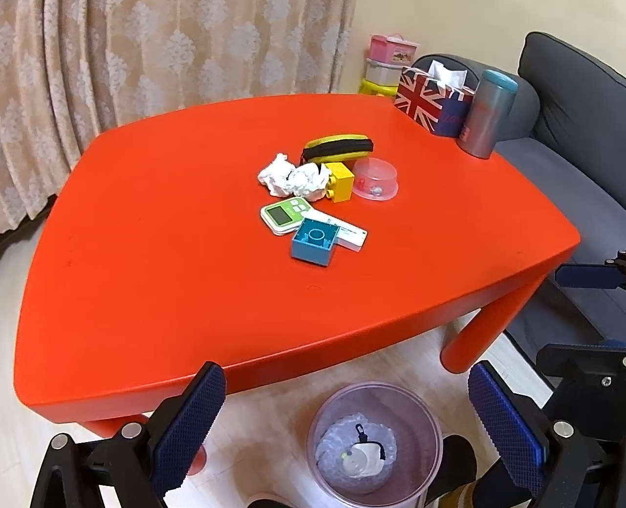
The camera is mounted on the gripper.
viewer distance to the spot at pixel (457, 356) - 63.1cm
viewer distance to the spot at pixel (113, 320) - 19.7cm
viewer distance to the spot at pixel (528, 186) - 41.3cm
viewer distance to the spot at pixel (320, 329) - 20.7cm
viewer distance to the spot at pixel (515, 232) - 31.4cm
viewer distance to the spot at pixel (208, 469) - 48.2cm
